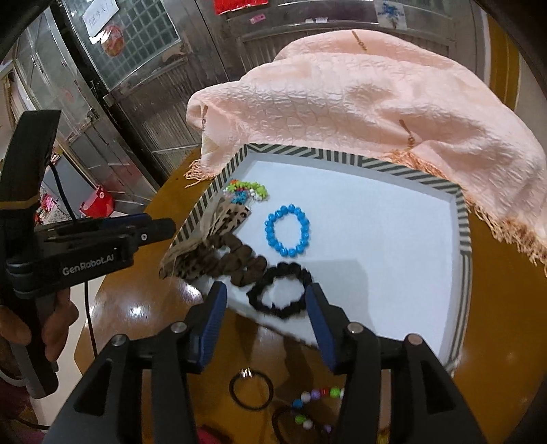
Which is at a greater distance from the camera, point (x=289, y=231) or point (x=348, y=258)?
Point (x=289, y=231).

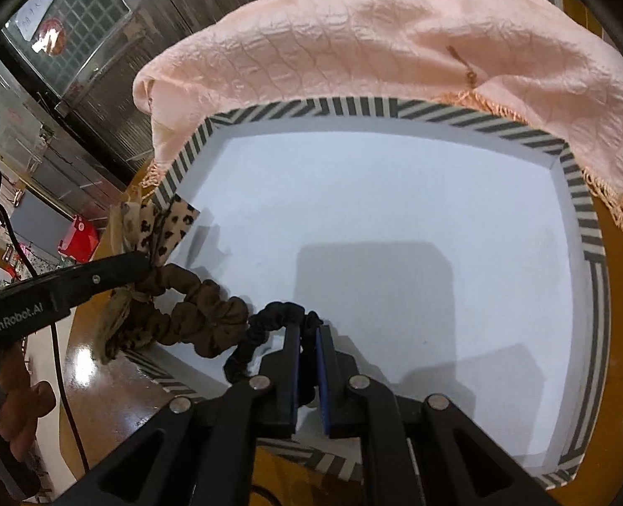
Which is at a greater distance from the camera, point (x=298, y=76) or point (x=445, y=112)?
Point (x=298, y=76).

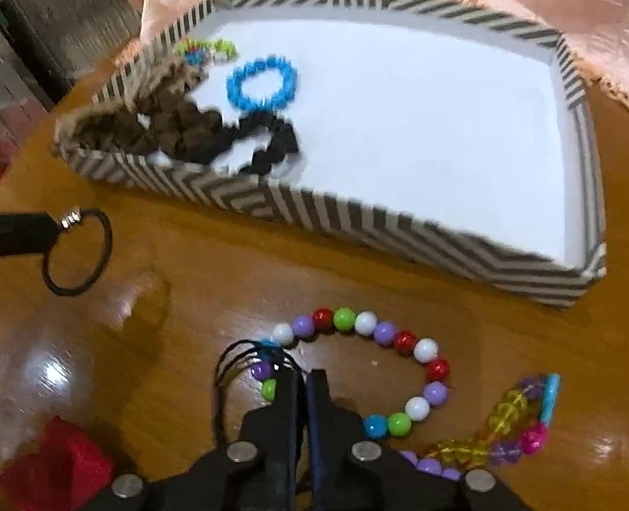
Which is at a greater distance from the camera, point (x=474, y=168) or point (x=451, y=470)?
Point (x=474, y=168).

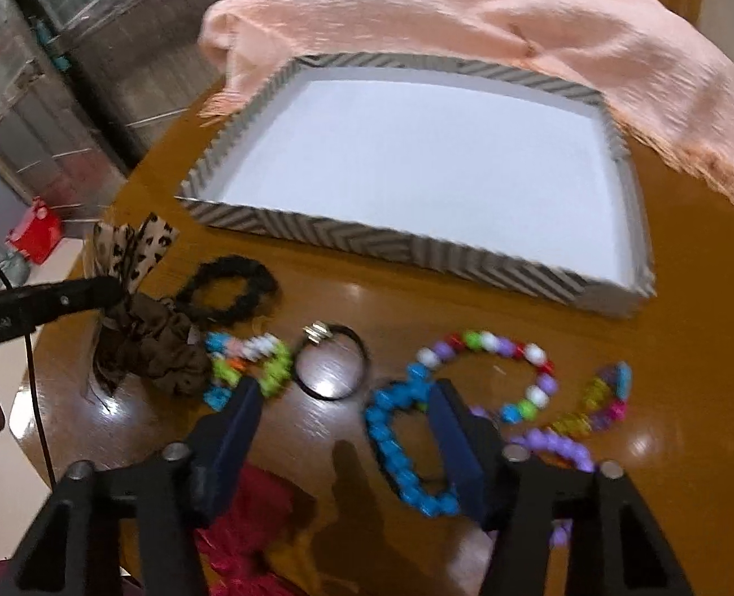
Which is at a greater distance from the camera, point (x=226, y=302) or point (x=577, y=495)?
Point (x=226, y=302).

